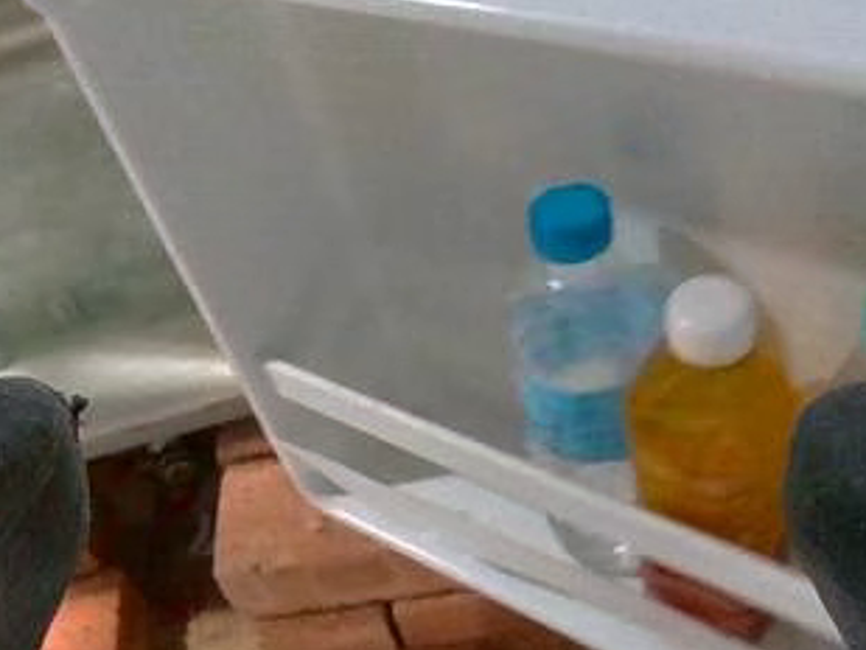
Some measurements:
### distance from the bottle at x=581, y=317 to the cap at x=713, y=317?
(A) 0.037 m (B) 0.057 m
(B) 0.057 m

